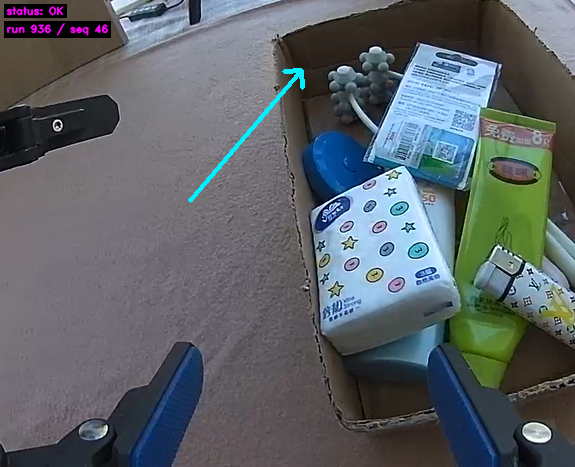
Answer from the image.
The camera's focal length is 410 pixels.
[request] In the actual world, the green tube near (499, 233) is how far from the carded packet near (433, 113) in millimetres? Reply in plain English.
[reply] The vector from the green tube near (499, 233) to the carded packet near (433, 113) has a length of 82 millimetres.
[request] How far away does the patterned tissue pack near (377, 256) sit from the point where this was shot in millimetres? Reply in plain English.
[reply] From where the picture was taken, the patterned tissue pack near (377, 256) is about 159 millimetres away.
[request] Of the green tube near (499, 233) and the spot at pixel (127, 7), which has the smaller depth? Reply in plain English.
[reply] Checking the green tube near (499, 233) against the spot at pixel (127, 7), the one with less depth is the green tube near (499, 233).
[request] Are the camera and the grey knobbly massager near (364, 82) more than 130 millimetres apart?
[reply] Yes.
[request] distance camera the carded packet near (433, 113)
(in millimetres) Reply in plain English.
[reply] The depth of the carded packet near (433, 113) is 220 millimetres.
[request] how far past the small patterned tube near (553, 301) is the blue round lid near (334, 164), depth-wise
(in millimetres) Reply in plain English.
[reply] With the small patterned tube near (553, 301) set to zero depth, the blue round lid near (334, 164) sits at 60 millimetres.
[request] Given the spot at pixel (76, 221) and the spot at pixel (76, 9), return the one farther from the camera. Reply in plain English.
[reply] Of the two, the spot at pixel (76, 221) and the spot at pixel (76, 9), the farther is the spot at pixel (76, 9).
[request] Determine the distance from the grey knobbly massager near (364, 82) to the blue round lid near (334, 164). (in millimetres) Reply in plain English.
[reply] The 3D distance between the grey knobbly massager near (364, 82) and the blue round lid near (334, 164) comes to 80 millimetres.
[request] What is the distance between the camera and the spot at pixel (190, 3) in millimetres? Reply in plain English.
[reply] The picture puts the spot at pixel (190, 3) at a depth of 448 millimetres.
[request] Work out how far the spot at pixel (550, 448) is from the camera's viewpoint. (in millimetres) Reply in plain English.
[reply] The spot at pixel (550, 448) is at a depth of 60 millimetres.
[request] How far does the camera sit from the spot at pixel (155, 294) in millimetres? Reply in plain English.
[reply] The picture puts the spot at pixel (155, 294) at a depth of 267 millimetres.
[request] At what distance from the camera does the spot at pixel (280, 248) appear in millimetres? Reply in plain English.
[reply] The range from the camera to the spot at pixel (280, 248) is 257 millimetres.
